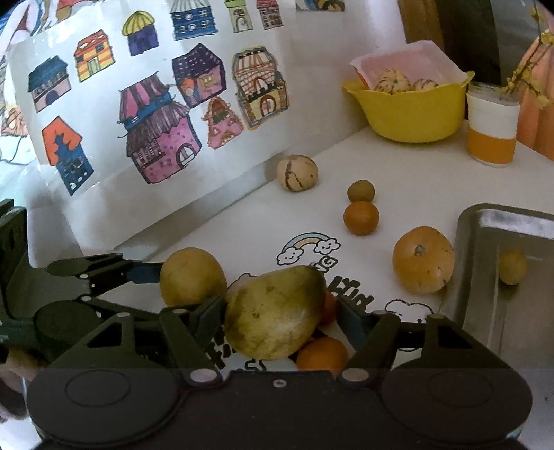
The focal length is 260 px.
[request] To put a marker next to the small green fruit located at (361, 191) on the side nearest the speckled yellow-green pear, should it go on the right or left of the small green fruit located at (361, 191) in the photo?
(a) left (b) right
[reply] a
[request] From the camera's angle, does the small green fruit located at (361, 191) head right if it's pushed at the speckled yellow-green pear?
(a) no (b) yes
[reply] a
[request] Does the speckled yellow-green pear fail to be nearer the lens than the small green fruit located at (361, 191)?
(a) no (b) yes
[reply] a
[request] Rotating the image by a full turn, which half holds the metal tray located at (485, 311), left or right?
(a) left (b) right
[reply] b
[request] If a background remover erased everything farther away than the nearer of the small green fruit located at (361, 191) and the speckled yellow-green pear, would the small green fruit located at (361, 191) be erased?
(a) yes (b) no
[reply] a
